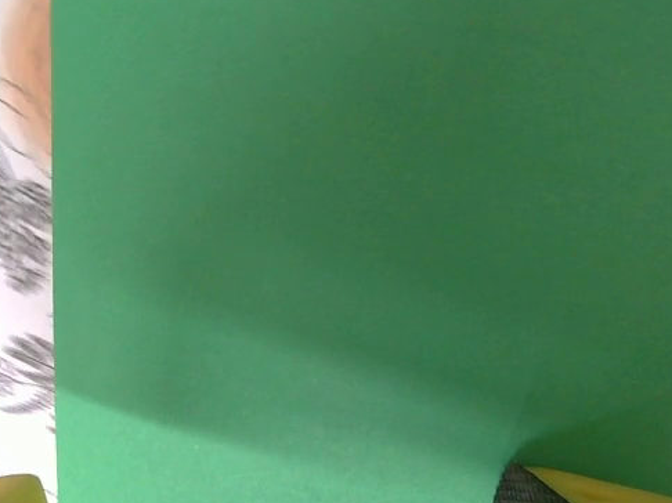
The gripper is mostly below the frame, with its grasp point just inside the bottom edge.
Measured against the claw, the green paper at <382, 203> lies right.
